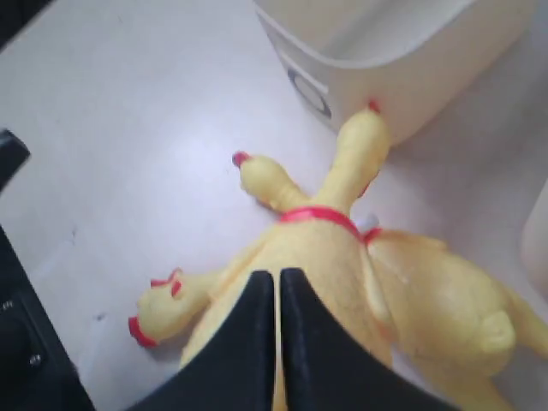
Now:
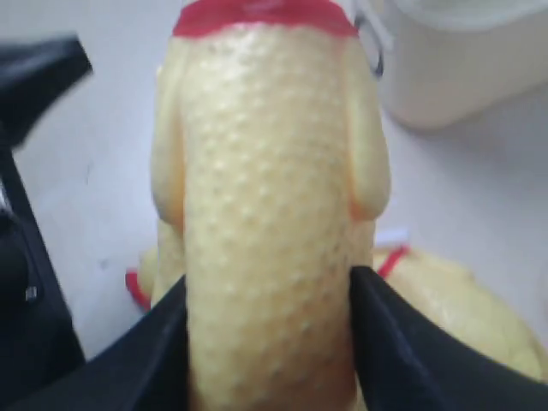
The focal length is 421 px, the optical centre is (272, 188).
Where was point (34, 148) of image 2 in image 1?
[20, 219]
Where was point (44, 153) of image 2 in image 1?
[30, 222]
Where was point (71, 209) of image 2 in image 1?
[61, 269]
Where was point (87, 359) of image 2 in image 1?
[99, 409]
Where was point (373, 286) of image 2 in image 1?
on the gripper
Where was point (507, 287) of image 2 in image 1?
[485, 250]
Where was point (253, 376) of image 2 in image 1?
out of view
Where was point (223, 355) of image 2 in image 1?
out of view
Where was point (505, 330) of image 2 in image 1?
[472, 297]
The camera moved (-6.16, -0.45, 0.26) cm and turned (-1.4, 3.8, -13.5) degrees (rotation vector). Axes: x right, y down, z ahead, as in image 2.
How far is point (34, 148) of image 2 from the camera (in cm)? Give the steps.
In image 1: (20, 219)
Lens distortion: small
Without the rotation = (20, 219) rotated by (1.4, -3.8, 13.5) degrees = (-18, 144)
Parallax in x = -18 − 34 = -52 px
Pixels from centre = -18 − 272 = -290 px
Depth = (focal length × move right − pixels from centre × move ahead) ÷ parallax = (421 × (-6.16) − (-290) × 0.26) ÷ (-52) = (-2593.36 − (-75.4)) ÷ (-52) = -2517.96 ÷ (-52) = 48.4 cm
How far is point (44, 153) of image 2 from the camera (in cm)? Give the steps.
In image 1: (30, 222)
Lens distortion: small
Without the rotation = (30, 222) rotated by (1.4, -3.8, 13.5) degrees = (-9, 150)
Parallax in x = -9 − 44 = -53 px
Pixels from centre = -9 − 272 = -281 px
Depth = (focal length × move right − pixels from centre × move ahead) ÷ parallax = (421 × (-6.16) − (-281) × 0.26) ÷ (-53) = (-2593.36 − (-73.06)) ÷ (-53) = -2520.3 ÷ (-53) = 47.6 cm
